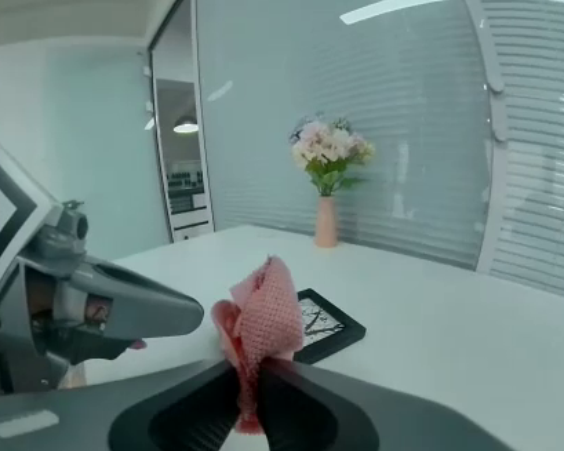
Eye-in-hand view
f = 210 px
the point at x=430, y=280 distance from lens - 34.5 centimeters
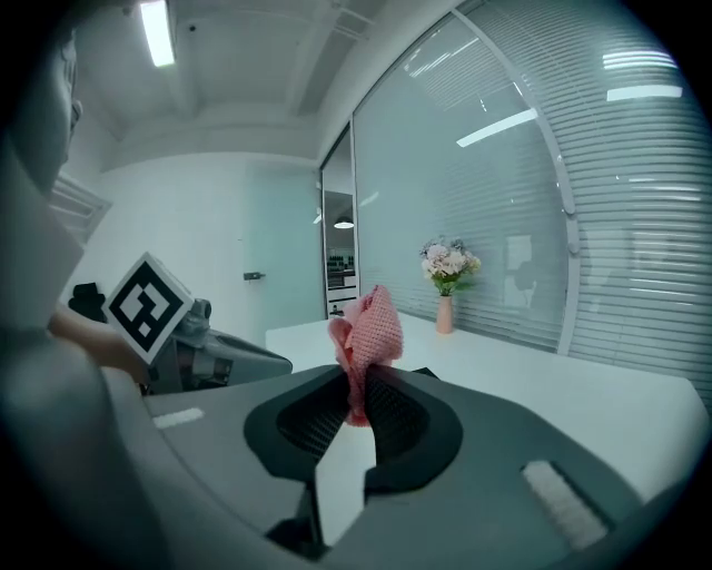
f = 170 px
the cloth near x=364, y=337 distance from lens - 10.5 centimeters
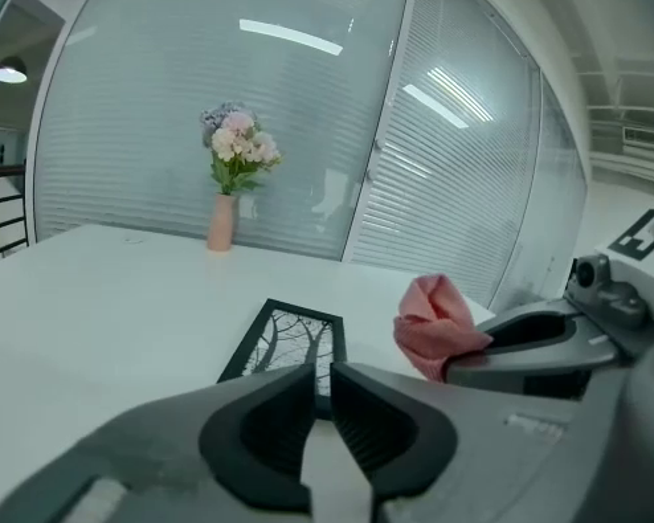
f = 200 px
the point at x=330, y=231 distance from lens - 59.0 centimeters
